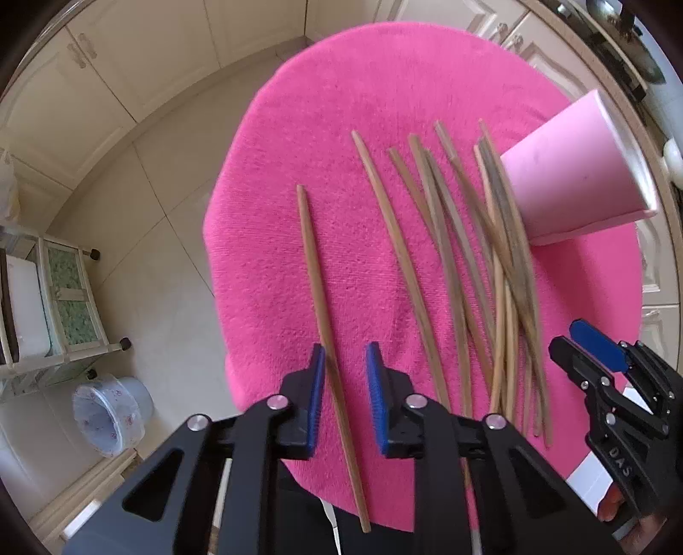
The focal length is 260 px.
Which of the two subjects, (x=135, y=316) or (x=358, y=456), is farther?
(x=135, y=316)

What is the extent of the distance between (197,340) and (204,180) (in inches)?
21.49

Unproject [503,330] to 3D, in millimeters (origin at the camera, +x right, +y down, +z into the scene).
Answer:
(103, 29, 145)

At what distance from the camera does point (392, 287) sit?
142 mm

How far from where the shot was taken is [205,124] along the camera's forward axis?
2.565 feet

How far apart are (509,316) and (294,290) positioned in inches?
5.29

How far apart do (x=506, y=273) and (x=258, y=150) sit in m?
0.172

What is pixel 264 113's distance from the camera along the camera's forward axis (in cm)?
13.7

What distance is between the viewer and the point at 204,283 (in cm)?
76.0

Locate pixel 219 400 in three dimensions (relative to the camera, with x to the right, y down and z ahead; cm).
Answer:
(-41.7, 38.6, 75.1)

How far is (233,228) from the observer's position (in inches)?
5.18

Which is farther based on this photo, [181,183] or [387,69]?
[181,183]

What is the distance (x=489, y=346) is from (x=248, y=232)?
0.162 m

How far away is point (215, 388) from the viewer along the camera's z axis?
751 mm

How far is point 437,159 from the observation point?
15.3cm

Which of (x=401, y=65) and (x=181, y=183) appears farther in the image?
(x=181, y=183)

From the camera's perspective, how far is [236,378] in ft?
0.427
